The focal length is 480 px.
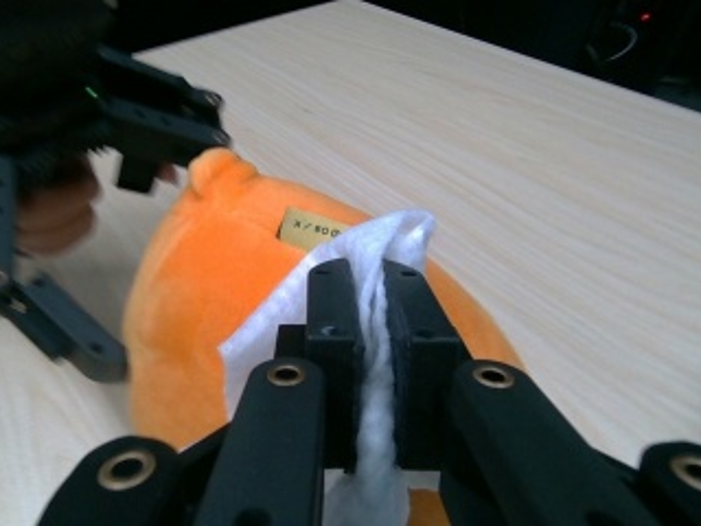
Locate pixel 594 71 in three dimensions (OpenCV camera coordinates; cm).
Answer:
(76.8, -60.7, 156.2)

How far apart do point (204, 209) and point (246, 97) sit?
338 millimetres

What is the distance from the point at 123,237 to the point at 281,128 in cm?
16.7

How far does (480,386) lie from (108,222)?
29.7 centimetres

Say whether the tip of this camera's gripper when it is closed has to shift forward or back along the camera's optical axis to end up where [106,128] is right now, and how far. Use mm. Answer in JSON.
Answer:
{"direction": "forward", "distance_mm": 62}

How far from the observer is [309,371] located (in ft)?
0.22

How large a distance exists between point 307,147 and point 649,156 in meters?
0.26

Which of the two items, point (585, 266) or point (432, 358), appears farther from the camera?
point (585, 266)

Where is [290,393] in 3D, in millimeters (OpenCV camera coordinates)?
(-8, 18, 64)

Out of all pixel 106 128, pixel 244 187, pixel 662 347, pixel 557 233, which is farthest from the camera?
pixel 557 233

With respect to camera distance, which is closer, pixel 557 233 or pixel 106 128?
pixel 106 128

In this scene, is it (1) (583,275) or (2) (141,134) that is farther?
(1) (583,275)

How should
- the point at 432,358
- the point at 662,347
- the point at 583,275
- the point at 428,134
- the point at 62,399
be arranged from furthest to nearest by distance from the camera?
the point at 428,134 > the point at 583,275 > the point at 662,347 > the point at 62,399 > the point at 432,358

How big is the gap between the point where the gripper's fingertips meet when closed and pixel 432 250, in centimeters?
18.9

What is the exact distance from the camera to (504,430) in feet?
0.19

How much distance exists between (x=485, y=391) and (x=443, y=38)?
1.879ft

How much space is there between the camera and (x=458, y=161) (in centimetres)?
36.9

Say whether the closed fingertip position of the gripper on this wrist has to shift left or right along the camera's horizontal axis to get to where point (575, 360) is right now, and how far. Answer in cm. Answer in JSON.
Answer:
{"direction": "right", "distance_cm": 10.9}

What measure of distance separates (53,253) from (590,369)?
262mm

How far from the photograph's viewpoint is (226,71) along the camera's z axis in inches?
18.84

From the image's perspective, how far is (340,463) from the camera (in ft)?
0.25

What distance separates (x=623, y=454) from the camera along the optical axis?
0.21 metres

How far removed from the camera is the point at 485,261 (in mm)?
289

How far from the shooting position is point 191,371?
0.11 meters

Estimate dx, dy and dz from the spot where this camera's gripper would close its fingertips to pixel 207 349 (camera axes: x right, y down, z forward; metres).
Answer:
(-0.035, 0.015, 0.001)

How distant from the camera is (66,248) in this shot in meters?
0.21

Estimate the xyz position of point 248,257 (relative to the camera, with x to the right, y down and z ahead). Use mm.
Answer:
(-26, -1, 121)
